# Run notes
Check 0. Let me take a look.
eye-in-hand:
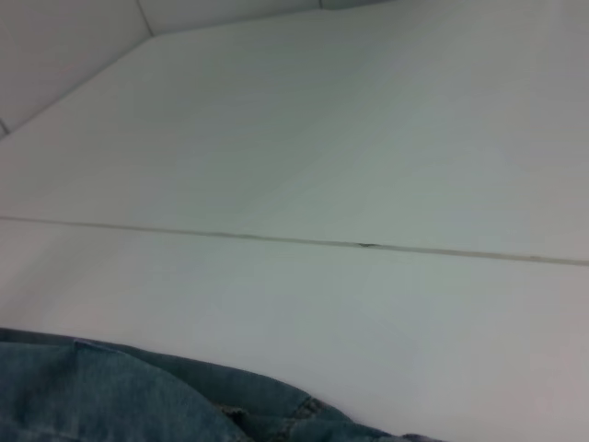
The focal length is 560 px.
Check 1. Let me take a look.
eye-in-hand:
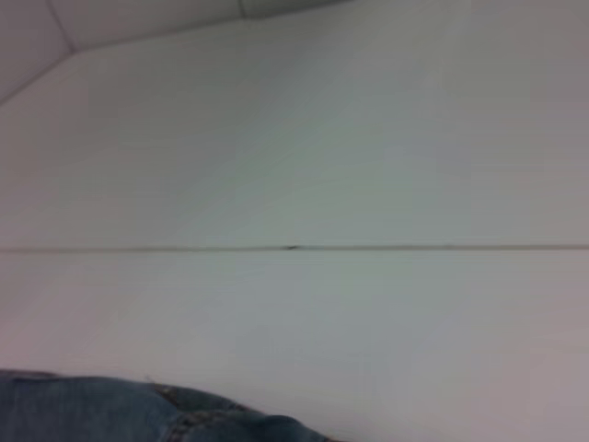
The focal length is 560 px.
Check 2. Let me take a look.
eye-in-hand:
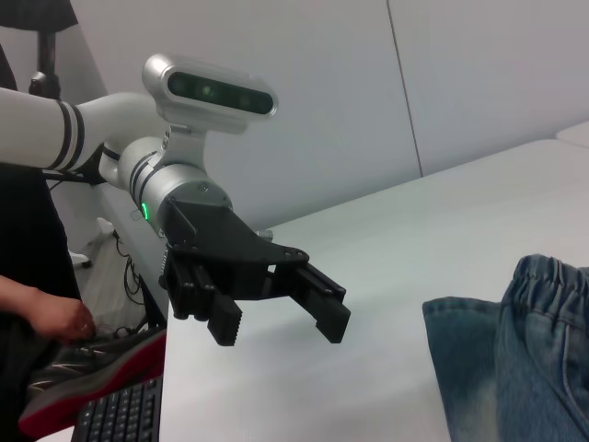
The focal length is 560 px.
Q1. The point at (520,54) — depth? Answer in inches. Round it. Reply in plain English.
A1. 31 in from the camera.

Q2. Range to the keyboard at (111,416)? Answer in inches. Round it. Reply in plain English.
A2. It's about 20 in away.

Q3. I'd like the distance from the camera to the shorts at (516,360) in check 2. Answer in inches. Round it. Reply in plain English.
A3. The depth is 15 in.

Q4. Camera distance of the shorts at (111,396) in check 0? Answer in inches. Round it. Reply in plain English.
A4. The depth is 14 in.

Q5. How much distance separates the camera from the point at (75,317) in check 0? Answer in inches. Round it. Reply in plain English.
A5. 18 in.

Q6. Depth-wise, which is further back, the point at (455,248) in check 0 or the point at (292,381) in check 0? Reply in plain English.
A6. The point at (455,248) in check 0.

